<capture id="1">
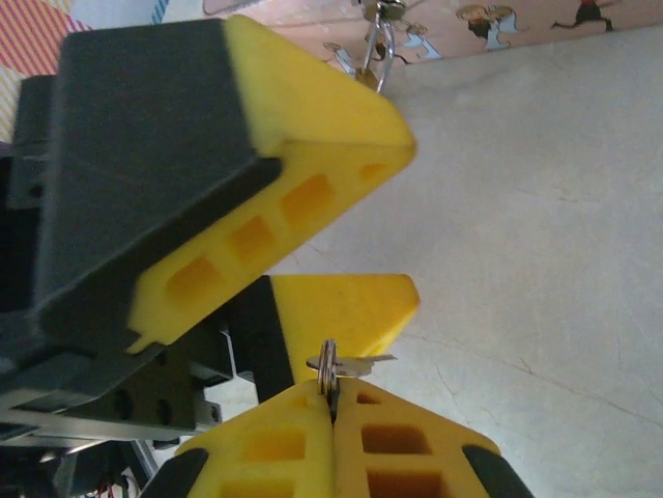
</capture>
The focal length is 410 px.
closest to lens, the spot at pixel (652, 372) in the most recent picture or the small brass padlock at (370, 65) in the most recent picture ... The spot at pixel (652, 372) in the most recent picture
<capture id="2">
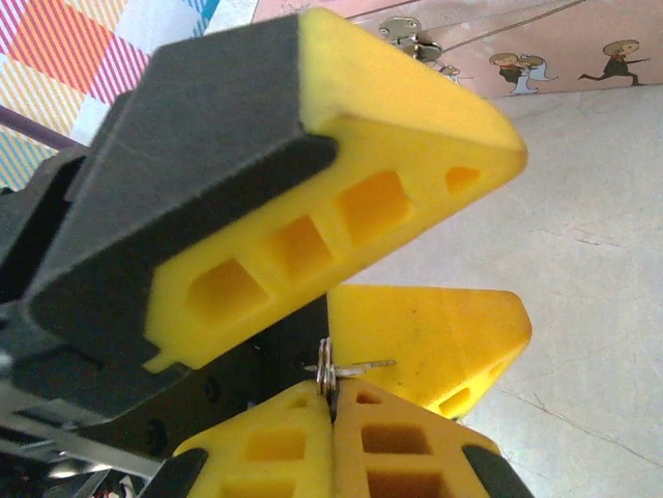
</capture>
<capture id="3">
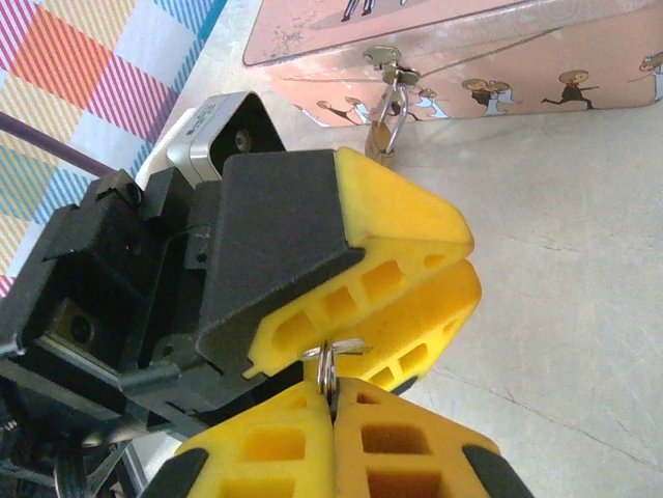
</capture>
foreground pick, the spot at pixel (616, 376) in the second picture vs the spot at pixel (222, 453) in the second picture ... The spot at pixel (222, 453) in the second picture
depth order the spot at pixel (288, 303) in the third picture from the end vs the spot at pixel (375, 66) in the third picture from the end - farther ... The spot at pixel (375, 66) in the third picture from the end
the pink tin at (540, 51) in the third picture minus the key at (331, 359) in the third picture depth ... 9.2 cm
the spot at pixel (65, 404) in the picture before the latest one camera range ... 5.3 cm
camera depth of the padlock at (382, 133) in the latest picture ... 27.5 cm
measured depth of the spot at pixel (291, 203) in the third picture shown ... 9.5 cm
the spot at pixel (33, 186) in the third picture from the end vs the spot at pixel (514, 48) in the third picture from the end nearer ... The spot at pixel (33, 186) in the third picture from the end
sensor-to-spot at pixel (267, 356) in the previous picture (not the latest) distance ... 13.1 cm
